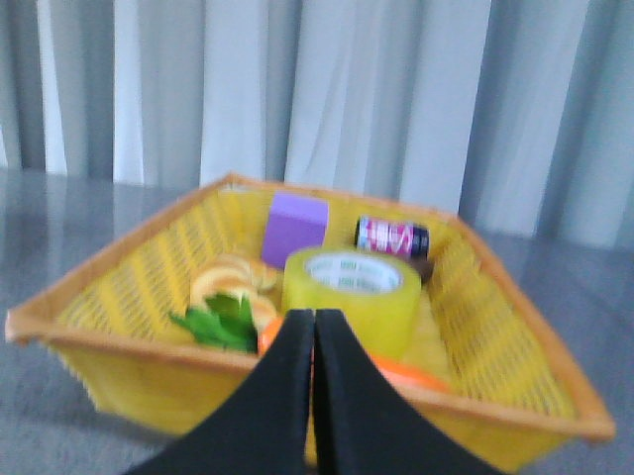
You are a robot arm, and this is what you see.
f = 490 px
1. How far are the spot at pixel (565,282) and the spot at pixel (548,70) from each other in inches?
11.6 in.
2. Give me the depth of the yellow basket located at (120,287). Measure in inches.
12.2 in.
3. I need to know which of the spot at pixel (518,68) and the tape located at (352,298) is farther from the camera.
The spot at pixel (518,68).
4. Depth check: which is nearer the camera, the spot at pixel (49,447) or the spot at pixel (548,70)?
The spot at pixel (49,447).
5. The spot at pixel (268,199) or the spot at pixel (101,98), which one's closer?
The spot at pixel (268,199).
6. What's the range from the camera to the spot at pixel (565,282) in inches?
23.8 in.
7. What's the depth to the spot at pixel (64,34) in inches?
28.0 in.
